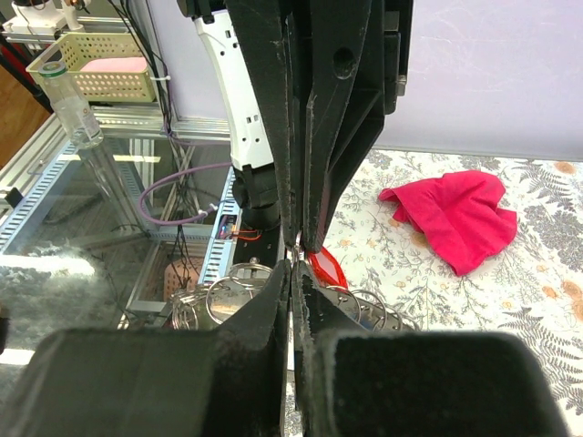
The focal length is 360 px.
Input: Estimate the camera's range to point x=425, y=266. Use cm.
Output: I'd estimate 58.6 cm.
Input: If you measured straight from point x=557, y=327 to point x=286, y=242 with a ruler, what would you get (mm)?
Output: Best guess: 553 mm.
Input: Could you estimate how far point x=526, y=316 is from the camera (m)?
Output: 0.530 m, roughly.
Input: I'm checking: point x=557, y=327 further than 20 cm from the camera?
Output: yes
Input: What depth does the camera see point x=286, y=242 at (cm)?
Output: It's 15.9 cm away.
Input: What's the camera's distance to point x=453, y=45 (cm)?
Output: I'd estimate 67.3 cm.
